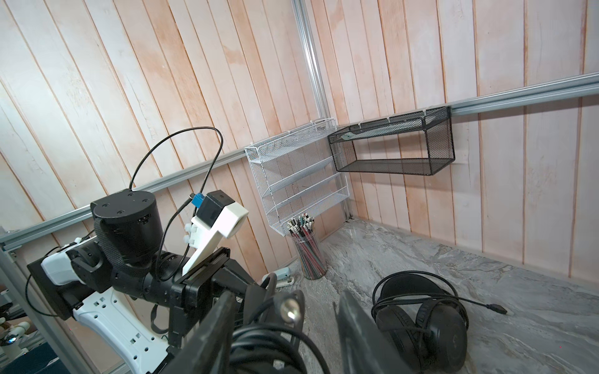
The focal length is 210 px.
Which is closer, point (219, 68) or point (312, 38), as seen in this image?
point (219, 68)

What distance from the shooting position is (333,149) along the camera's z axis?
2.498ft

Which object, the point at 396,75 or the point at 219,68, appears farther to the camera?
the point at 219,68

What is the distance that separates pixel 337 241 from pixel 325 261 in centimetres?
14.8

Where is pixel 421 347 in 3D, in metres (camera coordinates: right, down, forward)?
(0.227, 0.254, 0.346)

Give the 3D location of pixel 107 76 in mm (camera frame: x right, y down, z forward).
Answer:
(-485, -274, 574)

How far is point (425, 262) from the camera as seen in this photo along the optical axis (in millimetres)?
596

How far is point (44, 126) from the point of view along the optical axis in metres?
0.523

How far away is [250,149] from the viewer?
2.364 ft

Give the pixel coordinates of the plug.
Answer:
[289, 307]

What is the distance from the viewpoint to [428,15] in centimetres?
51.9

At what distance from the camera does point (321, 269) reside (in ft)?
2.231

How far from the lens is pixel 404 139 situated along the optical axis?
677mm

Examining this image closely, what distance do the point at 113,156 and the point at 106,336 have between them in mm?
425

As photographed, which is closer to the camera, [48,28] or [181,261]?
[181,261]

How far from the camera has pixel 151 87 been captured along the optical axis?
0.623 m

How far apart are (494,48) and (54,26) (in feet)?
3.366

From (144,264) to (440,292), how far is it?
1.810 feet
